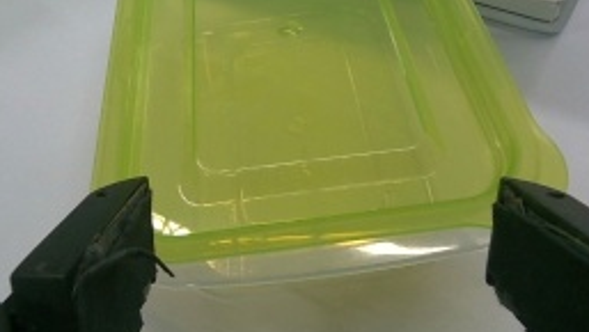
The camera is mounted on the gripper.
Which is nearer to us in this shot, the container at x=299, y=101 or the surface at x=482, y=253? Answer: the surface at x=482, y=253
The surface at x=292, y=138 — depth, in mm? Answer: 188 mm
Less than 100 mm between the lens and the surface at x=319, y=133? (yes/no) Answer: no
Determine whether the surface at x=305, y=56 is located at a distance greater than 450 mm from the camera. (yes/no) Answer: no
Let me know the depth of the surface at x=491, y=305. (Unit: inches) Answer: 6.0 in
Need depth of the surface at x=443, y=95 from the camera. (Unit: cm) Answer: 19.3 cm
